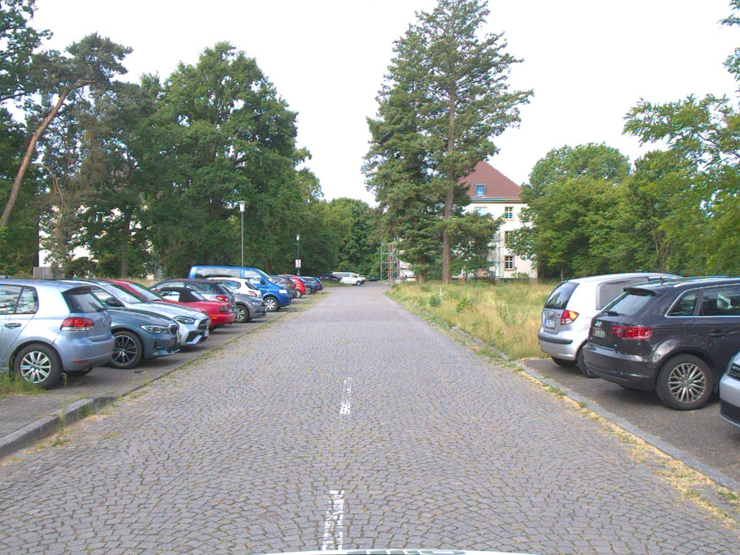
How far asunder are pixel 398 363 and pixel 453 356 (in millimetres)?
1671

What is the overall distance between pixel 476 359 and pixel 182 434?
25.1 feet

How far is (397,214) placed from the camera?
3028 inches

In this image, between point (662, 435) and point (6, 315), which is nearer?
point (662, 435)

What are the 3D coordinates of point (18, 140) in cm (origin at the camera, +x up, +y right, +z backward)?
(1101, -2964, -6281)

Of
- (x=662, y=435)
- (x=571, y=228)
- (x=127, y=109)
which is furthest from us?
(x=571, y=228)

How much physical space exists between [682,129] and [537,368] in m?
6.12

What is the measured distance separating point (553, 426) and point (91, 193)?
5546 centimetres

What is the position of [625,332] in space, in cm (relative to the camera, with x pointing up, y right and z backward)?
(-62, 300, -880)

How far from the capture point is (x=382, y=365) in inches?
503

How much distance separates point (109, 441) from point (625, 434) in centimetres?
516

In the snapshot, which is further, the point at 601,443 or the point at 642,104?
the point at 642,104

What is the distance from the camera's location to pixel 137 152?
72.6 m

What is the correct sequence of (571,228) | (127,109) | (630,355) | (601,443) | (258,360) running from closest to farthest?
(601,443), (630,355), (258,360), (127,109), (571,228)

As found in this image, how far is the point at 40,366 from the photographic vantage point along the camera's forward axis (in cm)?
1029

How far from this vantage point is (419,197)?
76.3m

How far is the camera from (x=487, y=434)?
7270 mm

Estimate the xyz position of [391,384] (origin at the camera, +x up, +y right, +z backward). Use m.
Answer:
(-1.44, 0.31, -10.60)

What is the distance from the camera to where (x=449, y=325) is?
22.9m

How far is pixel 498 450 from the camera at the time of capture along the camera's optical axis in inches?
263

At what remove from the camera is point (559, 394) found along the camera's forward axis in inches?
405

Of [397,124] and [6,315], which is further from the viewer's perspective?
[397,124]

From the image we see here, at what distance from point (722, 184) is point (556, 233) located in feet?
219
